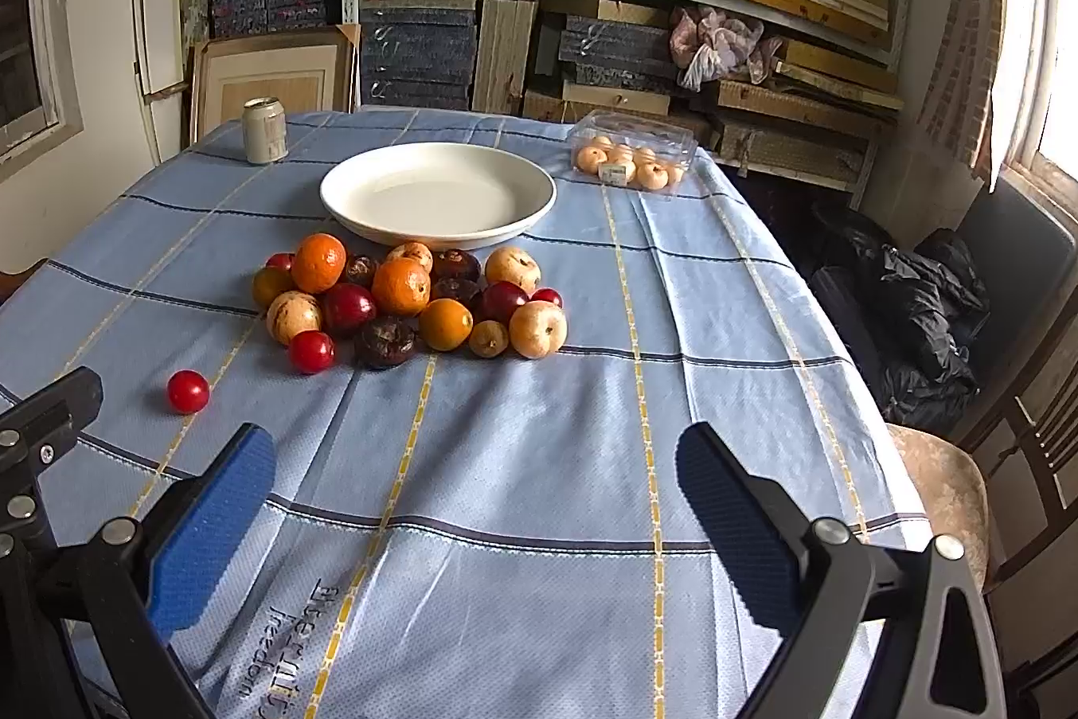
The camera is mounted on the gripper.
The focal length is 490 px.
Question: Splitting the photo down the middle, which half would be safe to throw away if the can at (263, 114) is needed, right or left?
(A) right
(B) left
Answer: A

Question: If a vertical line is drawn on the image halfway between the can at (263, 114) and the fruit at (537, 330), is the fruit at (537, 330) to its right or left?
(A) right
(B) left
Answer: A

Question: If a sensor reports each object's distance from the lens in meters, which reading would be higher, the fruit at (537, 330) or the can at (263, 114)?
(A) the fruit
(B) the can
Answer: B

